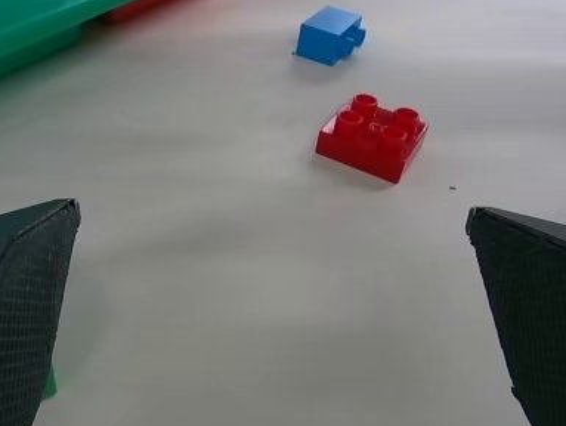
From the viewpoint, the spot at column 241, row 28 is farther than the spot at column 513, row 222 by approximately 20.0 cm.
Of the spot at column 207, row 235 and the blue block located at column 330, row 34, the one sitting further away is the blue block located at column 330, row 34.
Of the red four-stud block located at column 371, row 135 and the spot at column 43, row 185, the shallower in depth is the spot at column 43, row 185.
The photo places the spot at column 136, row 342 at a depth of 13.6 cm.
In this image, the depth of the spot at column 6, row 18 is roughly 19.1 cm.
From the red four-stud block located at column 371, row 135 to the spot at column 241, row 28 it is 11.8 cm.
